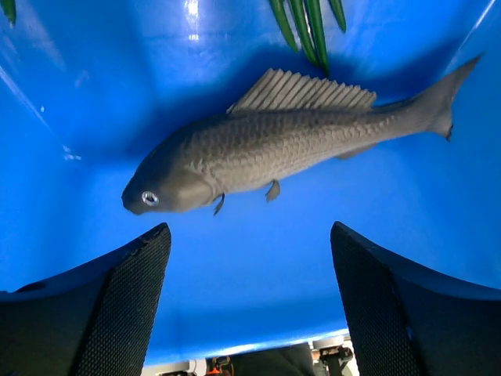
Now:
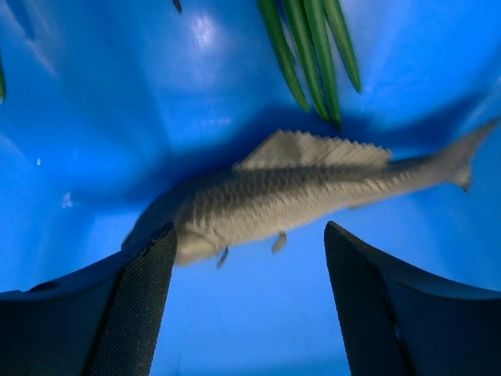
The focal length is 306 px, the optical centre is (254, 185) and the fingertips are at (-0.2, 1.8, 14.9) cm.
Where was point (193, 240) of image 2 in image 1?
[191, 182]
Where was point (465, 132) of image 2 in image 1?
[445, 75]
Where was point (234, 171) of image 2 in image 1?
[229, 112]
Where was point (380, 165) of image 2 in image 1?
[366, 108]
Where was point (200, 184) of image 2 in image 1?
[197, 125]
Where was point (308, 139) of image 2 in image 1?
[299, 80]
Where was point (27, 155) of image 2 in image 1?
[32, 100]
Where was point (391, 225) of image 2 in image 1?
[379, 176]
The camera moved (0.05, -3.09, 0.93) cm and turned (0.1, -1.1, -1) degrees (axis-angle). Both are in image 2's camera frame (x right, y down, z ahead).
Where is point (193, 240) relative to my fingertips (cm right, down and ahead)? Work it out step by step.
Match in image 1: (191, 182)
Lens distortion: small
Without the rotation = (191, 182) rotated by (-0.1, 1.1, 1) degrees = (197, 182)
Shift in y = 182 - 240 = -58 px
Pixels from centre = 182 - 185 = -3 px
Depth = (focal length * move down - pixels from centre * move ahead) / shift = (306 * (-3.09) - (-3) * 0.93) / (-58) = (-945.54 - (-2.79)) / (-58) = -942.75 / (-58) = 16.3 cm
Right of the camera = (x - centre x) * depth / focal length = (193 - 254) * 16.3 / 306 = -3.2 cm
Down from the camera = (y - centre y) * depth / focal length = (240 - 185) * 16.3 / 306 = 2.9 cm
From the fingertips = (right, down, depth) - fingertips = (-3.2, 2.9, 16.3) - (-0.2, 1.8, 14.9) = (-3.0, 1.1, 1.4) cm
Is that point where the fingertips would close? maybe
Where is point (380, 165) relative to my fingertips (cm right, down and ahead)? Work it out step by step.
Match in image 1: (366, 108)
Lens distortion: small
Without the rotation = (366, 108) rotated by (-0.1, 1.1, 1) degrees = (374, 110)
Shift in y = 110 - 165 = -55 px
Pixels from centre = 110 - 185 = -75 px
Depth = (focal length * move down - pixels from centre * move ahead) / shift = (306 * (-3.09) - (-75) * 0.93) / (-55) = (-945.54 - (-69.75)) / (-55) = -875.79 / (-55) = 15.9 cm
Right of the camera = (x - centre x) * depth / focal length = (380 - 254) * 15.9 / 306 = 6.5 cm
Down from the camera = (y - centre y) * depth / focal length = (165 - 185) * 15.9 / 306 = -1.0 cm
From the fingertips = (right, down, depth) - fingertips = (6.5, -1.0, 15.9) - (-0.2, 1.8, 14.9) = (6.7, -2.8, 1.0) cm
Is that point where the fingertips would close? no
